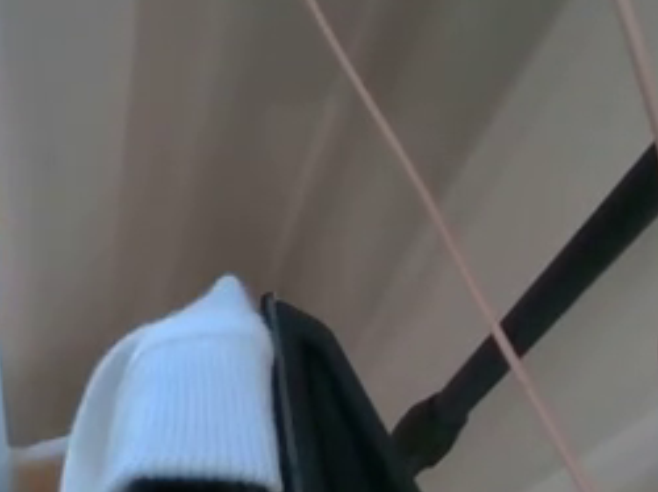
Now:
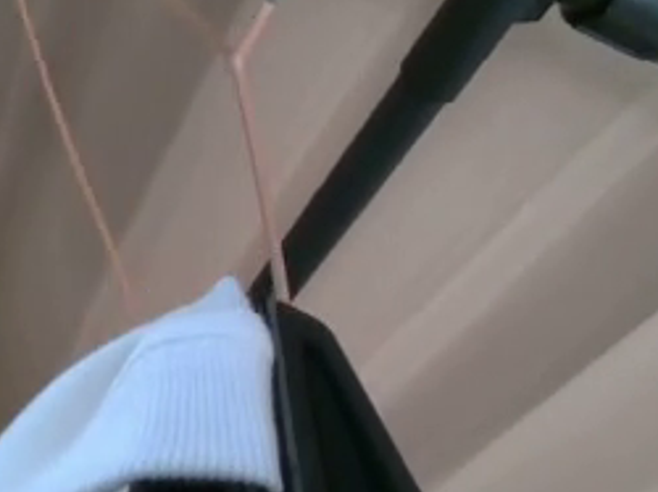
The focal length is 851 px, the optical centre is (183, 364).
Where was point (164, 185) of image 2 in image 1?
[508, 124]
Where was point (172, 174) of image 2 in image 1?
[518, 113]
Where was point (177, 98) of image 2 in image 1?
[534, 26]
